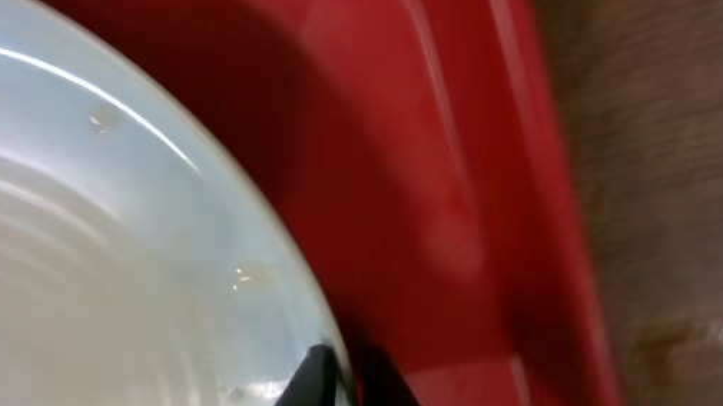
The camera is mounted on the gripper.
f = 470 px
distance from camera to the tray at (468, 197)? Measure in cm.
8.9cm

what depth is the point at (105, 15) at
Measure in cm.
9.0cm

Estimate, in the real 3D scene, the distance from the tray at (468, 197) to the point at (307, 255). Measure in cm.
3.5cm

What is the direct line distance between the point at (9, 99) and the point at (139, 362)? Measure in cm.
6.5cm

Where along the depth axis is the point at (494, 86), counting from the camera? Measure in cm.
8.3cm

What distance is there between the point at (504, 200) and the point at (105, 15)? Measure in cm.
8.6cm

How far from the point at (494, 86) is the point at (62, 69)? Measure in cm.
8.6cm

Please determine whether the point at (139, 362) is closer to the camera than the point at (504, 200). Yes or no?
No

